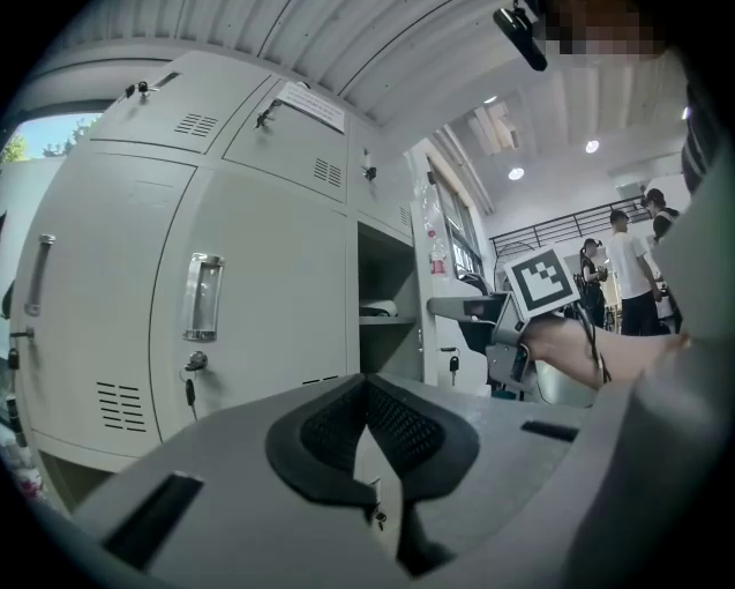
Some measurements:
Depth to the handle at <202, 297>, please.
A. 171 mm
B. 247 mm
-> A
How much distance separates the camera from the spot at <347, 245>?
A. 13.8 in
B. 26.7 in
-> A
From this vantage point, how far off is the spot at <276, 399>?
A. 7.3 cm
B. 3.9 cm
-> A
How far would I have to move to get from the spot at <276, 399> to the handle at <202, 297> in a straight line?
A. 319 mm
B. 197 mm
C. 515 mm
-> B
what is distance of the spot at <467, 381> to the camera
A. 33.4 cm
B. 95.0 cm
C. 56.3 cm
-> C
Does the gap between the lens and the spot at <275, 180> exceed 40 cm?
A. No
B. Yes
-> A
